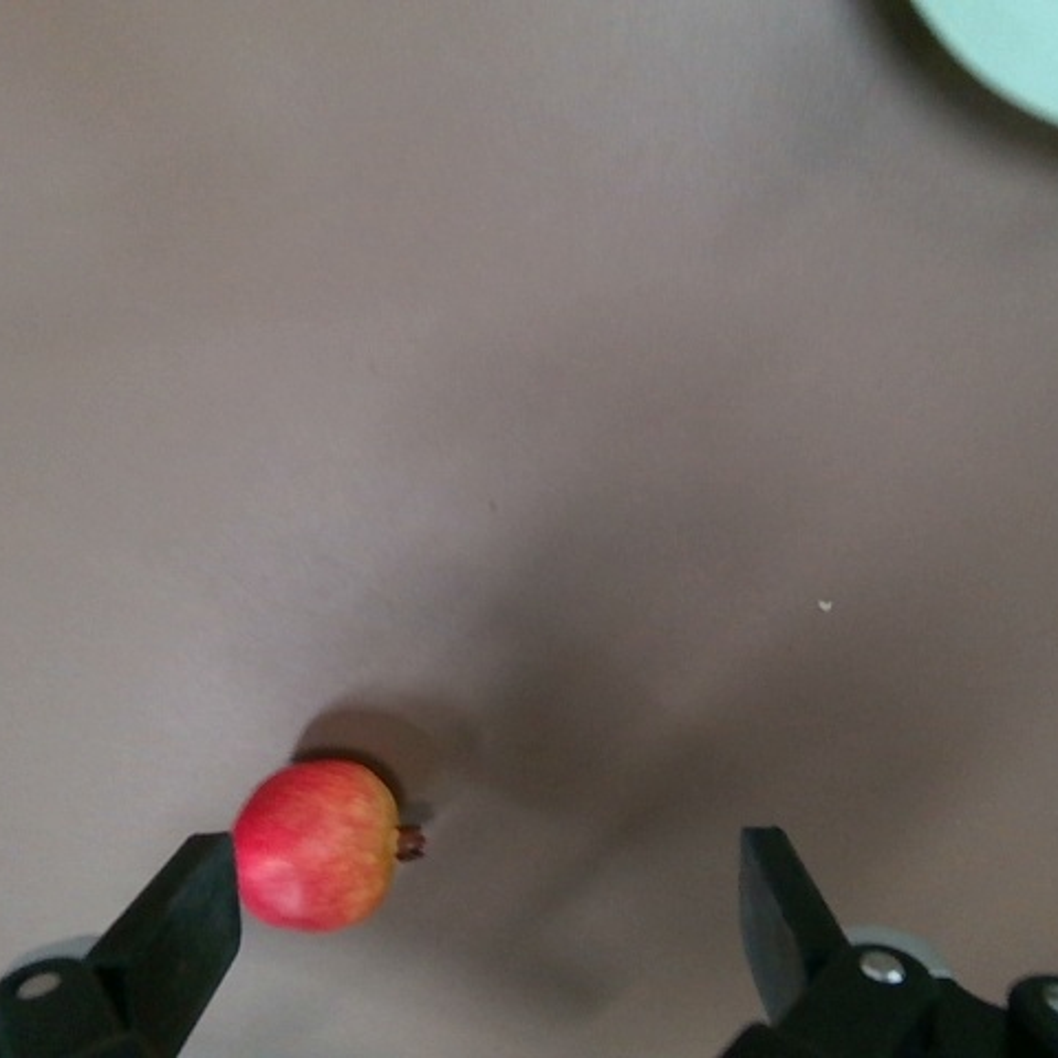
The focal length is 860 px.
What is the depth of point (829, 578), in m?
0.363
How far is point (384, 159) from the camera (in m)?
0.322
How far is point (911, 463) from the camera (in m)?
0.342
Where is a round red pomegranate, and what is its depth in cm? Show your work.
Location: (316, 836)
Edge pixels: (258, 788), (376, 906)
Apparent size = sqrt((376 - 258)**2 + (906 - 788)**2) = 167 px
Actual size ~ 7.4 cm
Distance = focal length * actual size / apparent size = 860 * 7.4 / 167 = 38.1 cm
